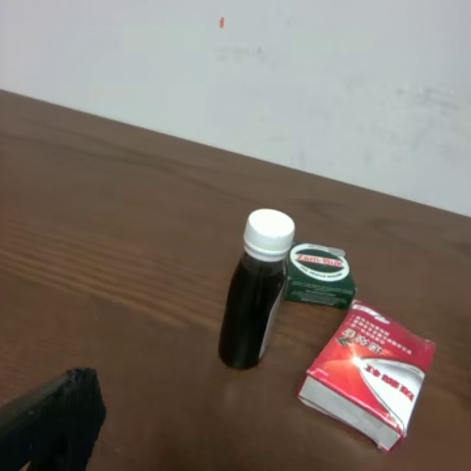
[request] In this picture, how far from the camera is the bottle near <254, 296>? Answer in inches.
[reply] About 10.5 in.
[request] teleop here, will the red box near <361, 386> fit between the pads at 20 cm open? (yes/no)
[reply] Yes
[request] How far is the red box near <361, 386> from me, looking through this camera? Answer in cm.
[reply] 26.8 cm, roughly.
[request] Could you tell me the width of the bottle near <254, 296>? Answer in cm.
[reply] Something like 3.3 cm.
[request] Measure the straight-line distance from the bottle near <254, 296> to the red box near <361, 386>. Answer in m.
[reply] It's about 0.089 m.
